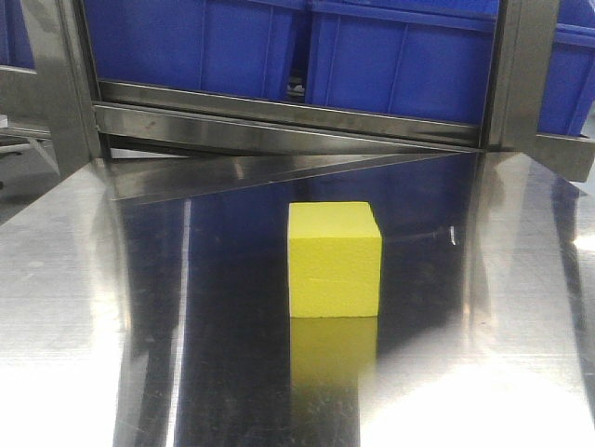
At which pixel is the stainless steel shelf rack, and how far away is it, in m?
(70, 137), 0.658 m
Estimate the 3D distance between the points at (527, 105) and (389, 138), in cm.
19.6
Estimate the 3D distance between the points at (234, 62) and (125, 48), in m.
0.17
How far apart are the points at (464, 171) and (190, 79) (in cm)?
47.5
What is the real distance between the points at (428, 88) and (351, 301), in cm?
51.5
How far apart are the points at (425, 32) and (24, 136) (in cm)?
64.6
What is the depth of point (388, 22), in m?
0.67
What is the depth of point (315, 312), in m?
0.31
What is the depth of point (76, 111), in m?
0.64
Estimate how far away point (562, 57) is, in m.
0.70
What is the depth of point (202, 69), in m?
0.72
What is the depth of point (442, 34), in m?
0.68
